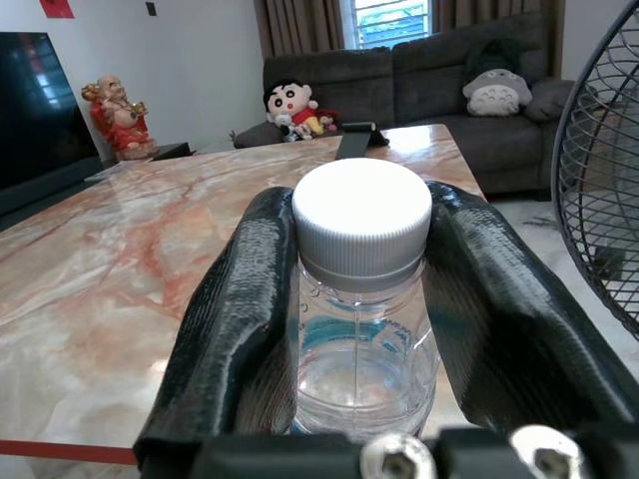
check: width of the white cap < 5 cm? Write 1 for yes and 0 for no. -> 1
How far from the camera would you say the white cap is? Tell me briefly. -> Its depth is about 7.9 cm.
distance from camera to the bottle? Tell me briefly. -> 8.5 cm.
